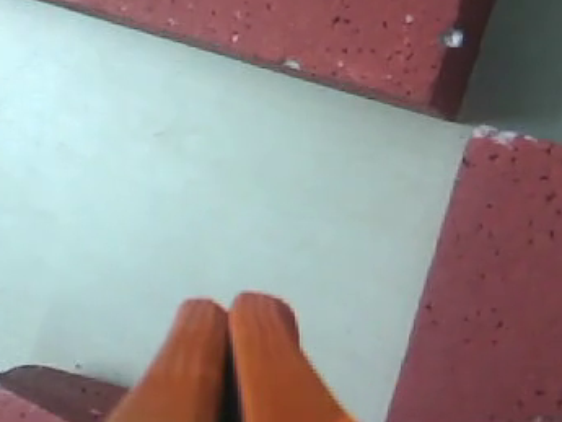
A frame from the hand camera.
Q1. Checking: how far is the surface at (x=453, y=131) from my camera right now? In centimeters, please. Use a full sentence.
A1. From the viewpoint of this photo, the surface at (x=453, y=131) is 25.3 cm away.

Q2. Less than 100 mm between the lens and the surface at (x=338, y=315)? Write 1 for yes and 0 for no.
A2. 0

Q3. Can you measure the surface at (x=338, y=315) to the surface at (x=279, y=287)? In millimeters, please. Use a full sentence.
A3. The straight-line distance between the surface at (x=338, y=315) and the surface at (x=279, y=287) is 22 mm.

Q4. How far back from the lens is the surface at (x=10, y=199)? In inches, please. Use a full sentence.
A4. The estimated depth of the surface at (x=10, y=199) from the camera is 12.1 in.

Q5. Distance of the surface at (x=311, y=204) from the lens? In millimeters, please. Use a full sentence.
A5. Relative to the camera, the surface at (x=311, y=204) sits at a depth of 268 mm.

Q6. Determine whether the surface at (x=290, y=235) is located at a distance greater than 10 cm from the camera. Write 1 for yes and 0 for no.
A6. 1

